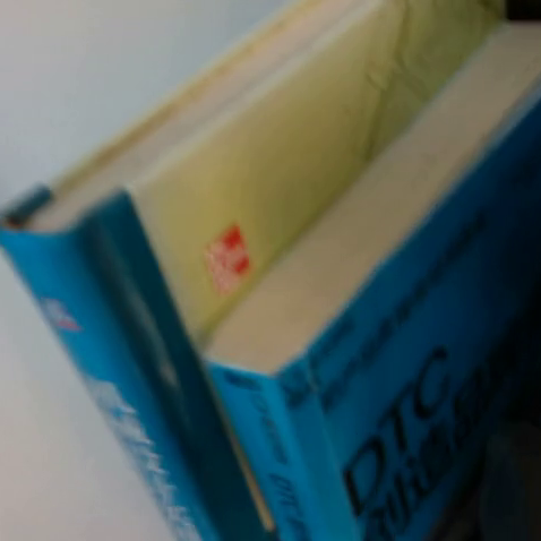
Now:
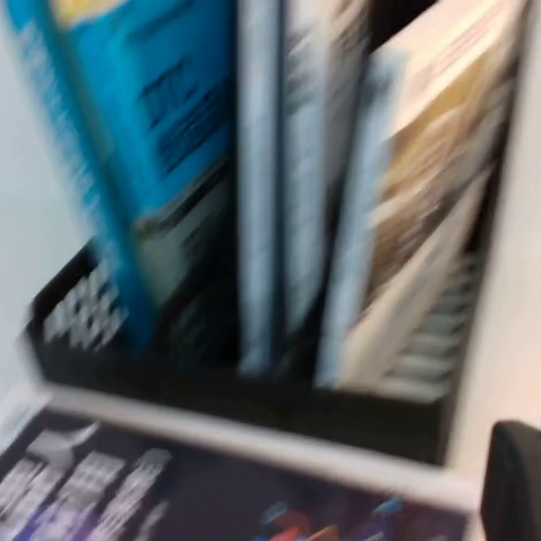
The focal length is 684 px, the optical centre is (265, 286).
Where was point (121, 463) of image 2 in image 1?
out of view
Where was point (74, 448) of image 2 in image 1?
out of view
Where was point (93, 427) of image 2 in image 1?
out of view
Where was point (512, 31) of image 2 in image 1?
out of view
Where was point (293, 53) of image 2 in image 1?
out of view
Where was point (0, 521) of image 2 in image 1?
out of view
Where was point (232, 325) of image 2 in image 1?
out of view
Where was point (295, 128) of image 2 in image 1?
out of view
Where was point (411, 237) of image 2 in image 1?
out of view
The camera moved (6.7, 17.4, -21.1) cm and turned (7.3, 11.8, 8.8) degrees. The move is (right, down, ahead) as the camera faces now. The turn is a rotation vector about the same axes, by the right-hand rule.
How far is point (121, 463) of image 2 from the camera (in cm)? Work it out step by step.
Same point in image 1: out of view, so can't triangulate
Depth by eye: about 35.2 cm
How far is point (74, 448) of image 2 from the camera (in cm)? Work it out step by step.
Same point in image 1: out of view, so can't triangulate
Depth by eye: about 36.3 cm
